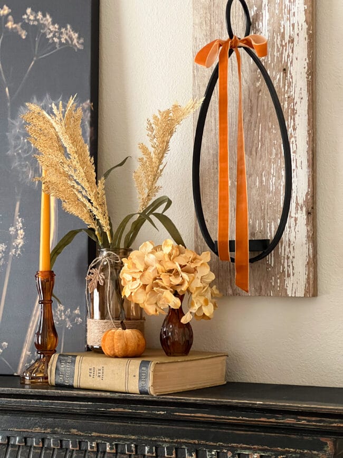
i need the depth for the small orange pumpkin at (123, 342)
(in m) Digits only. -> 1.600
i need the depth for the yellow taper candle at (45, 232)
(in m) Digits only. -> 1.726
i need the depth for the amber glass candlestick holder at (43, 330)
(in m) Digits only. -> 1.720
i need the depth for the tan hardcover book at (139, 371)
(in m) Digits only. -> 1.541
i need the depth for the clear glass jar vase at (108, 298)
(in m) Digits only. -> 1.712
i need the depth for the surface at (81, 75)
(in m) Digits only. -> 1.848
